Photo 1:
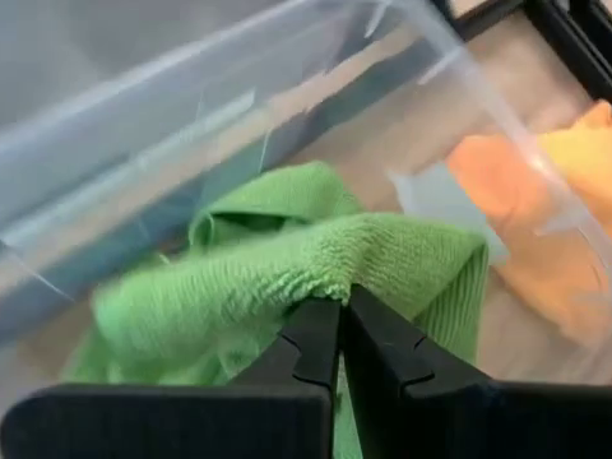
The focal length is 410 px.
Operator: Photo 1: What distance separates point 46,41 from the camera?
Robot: approx. 0.280 m
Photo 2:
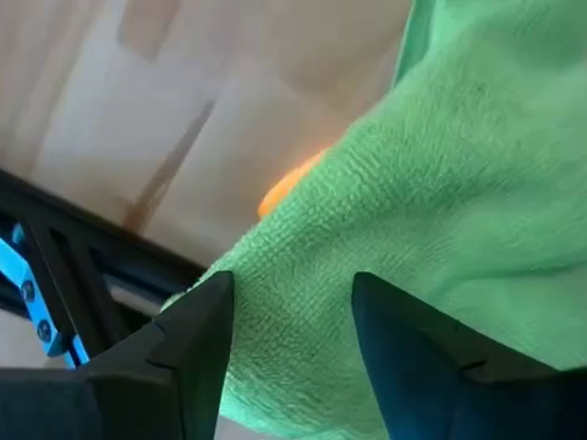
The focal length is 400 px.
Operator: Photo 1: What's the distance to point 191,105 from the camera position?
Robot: approx. 0.156 m
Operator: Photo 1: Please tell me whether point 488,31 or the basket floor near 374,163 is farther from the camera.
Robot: point 488,31
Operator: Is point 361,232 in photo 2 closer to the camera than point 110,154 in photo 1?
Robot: yes
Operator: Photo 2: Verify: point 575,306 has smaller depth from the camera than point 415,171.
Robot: no
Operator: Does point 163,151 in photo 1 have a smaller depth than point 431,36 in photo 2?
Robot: no
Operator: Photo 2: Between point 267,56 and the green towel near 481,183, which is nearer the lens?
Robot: the green towel near 481,183
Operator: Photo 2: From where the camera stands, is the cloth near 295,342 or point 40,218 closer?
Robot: the cloth near 295,342
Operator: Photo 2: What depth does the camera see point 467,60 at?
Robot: approx. 0.122 m
